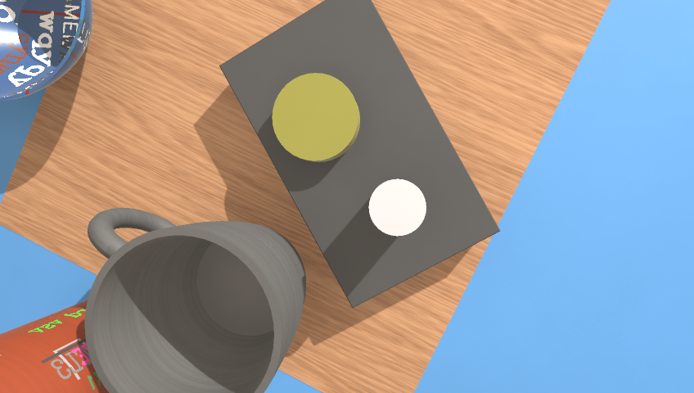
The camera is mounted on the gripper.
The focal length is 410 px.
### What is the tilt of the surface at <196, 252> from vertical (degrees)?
10

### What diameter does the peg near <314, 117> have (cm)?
4.2

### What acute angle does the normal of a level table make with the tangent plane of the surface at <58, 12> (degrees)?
90

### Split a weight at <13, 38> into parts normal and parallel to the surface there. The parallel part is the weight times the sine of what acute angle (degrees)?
48

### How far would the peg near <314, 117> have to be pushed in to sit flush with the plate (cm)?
1.2

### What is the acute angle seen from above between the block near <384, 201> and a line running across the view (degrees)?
61

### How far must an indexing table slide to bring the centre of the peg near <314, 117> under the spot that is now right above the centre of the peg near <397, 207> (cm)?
5.7

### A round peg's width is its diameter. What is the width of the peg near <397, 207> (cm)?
2.4

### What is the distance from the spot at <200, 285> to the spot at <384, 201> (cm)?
13.3

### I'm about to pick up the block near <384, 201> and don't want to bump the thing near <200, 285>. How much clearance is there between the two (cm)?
1.4

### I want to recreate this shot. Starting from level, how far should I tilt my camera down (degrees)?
84

